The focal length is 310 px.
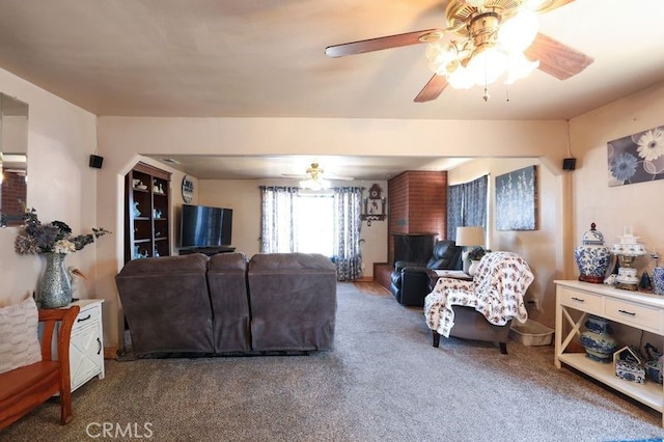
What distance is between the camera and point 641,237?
237 cm

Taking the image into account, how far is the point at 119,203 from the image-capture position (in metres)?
2.91

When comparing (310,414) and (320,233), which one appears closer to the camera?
(310,414)

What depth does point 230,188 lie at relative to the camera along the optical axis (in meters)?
6.76

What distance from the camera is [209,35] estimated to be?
1651 mm

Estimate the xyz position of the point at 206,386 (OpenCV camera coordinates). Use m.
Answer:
(-0.95, 1.26, 2.35)

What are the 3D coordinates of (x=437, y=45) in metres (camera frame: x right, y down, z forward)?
(0.43, -0.72, 1.26)

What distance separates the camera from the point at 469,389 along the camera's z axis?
2.30m

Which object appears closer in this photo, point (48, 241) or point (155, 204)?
point (48, 241)

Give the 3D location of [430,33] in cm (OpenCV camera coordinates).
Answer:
(39, -74, 122)

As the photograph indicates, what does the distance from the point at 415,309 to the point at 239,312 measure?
8.91 ft

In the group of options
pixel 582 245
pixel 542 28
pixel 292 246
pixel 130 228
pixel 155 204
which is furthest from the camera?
pixel 292 246

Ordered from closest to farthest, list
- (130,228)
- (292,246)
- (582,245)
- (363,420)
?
(363,420) < (582,245) < (130,228) < (292,246)

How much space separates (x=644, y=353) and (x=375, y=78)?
9.40 ft

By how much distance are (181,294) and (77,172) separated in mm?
1410

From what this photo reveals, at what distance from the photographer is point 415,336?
3.36 m

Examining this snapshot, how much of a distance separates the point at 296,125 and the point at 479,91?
5.22 ft

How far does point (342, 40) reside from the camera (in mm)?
1702

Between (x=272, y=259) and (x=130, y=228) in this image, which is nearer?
(x=272, y=259)

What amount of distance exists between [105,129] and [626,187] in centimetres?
453

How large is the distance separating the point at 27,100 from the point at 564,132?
453cm

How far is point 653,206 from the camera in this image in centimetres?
229

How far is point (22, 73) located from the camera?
2074 mm
